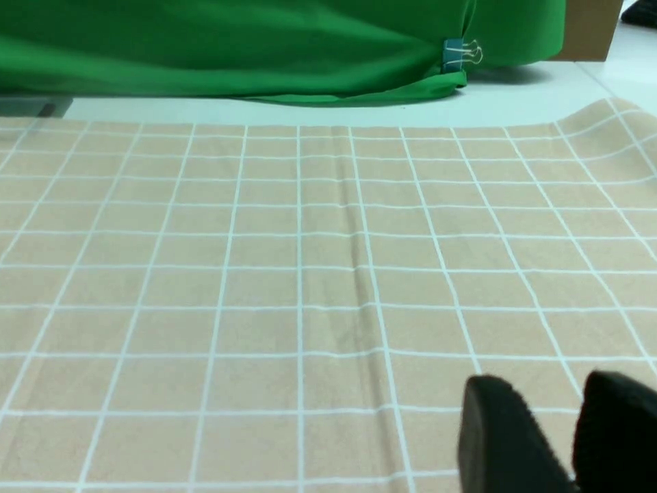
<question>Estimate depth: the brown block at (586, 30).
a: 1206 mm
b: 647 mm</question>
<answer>b</answer>
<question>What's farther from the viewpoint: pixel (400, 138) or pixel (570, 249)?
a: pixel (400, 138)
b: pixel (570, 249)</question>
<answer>a</answer>
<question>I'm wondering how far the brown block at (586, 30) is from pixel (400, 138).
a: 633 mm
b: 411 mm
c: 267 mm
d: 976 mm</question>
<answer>c</answer>
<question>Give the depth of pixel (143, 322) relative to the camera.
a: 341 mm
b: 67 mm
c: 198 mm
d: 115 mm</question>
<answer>a</answer>
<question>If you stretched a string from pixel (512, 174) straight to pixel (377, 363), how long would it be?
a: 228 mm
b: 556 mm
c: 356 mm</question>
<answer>a</answer>
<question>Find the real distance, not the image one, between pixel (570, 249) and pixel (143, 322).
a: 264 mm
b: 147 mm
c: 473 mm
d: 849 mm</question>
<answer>a</answer>
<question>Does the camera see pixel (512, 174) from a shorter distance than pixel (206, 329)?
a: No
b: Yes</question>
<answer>a</answer>
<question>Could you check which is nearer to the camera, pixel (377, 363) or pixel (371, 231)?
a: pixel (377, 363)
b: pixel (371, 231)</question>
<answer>a</answer>
